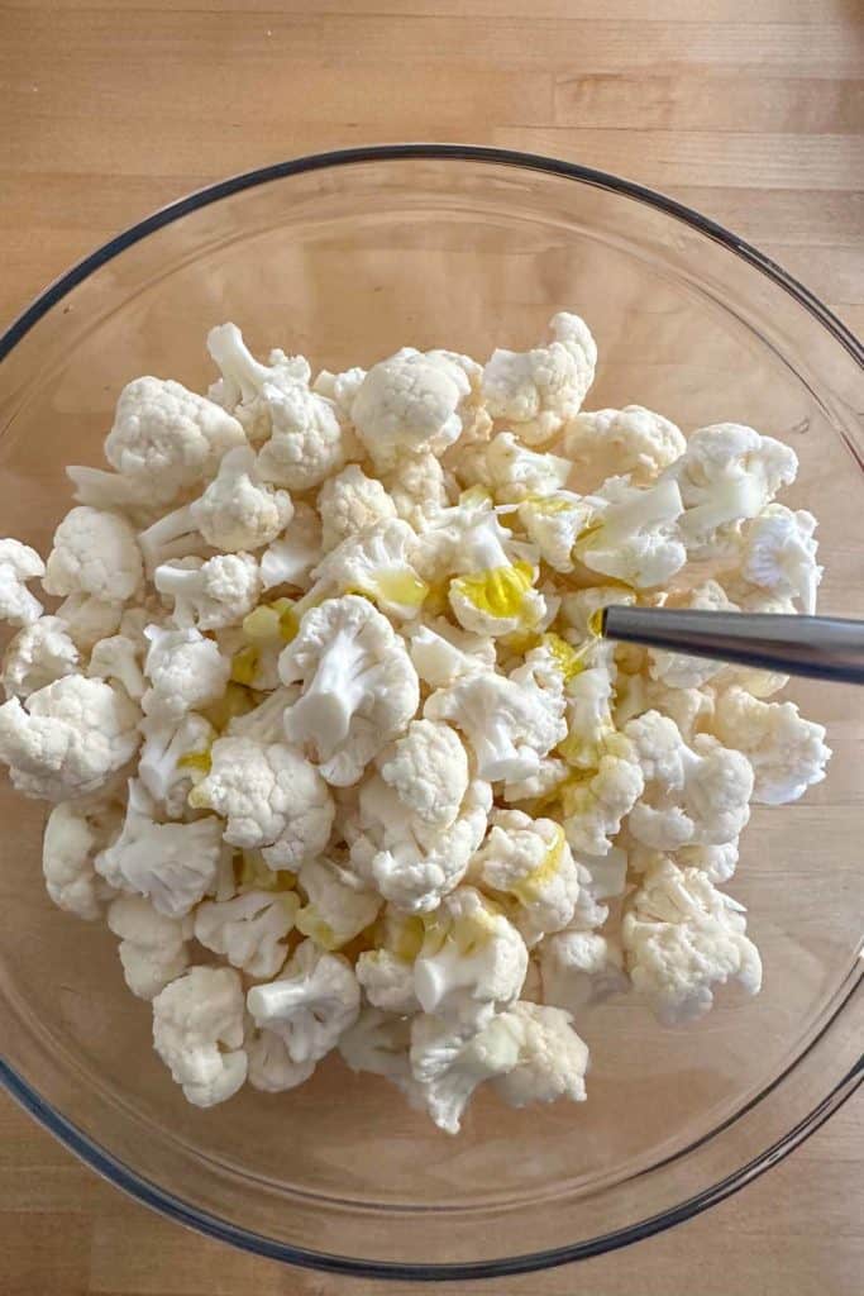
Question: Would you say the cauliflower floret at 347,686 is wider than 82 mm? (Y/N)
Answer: N

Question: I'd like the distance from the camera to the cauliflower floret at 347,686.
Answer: The distance from the camera to the cauliflower floret at 347,686 is 433 mm.

